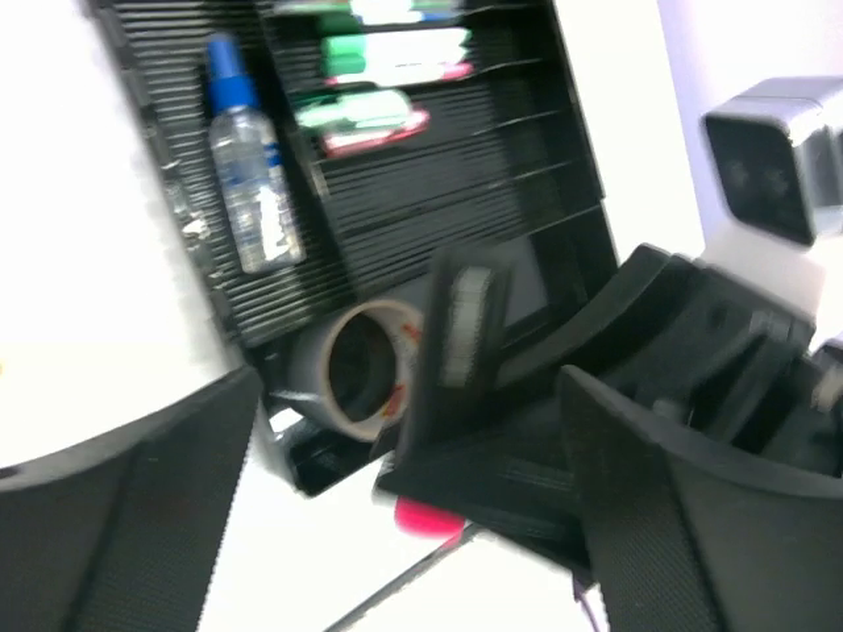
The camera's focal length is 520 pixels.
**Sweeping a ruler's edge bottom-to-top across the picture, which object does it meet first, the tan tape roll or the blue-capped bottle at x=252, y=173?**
the tan tape roll

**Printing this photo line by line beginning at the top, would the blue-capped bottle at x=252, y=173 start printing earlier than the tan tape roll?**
yes

